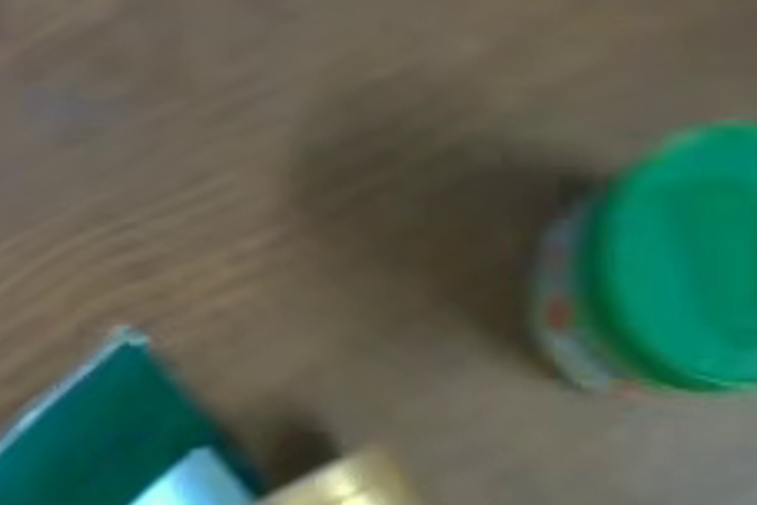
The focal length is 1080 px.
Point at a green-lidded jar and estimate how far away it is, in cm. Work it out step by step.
Location: (698, 280)
Edges: (698, 127), (698, 390)
Span in pixels = 390 - 127 = 263 px
Actual span ≈ 6.5 cm
Distance from the camera = focal length * actual span / span in pixels = 1080 * 6.5 / 263 = 26.7 cm
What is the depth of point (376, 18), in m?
0.352
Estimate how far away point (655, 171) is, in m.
0.265
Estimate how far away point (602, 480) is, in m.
0.347
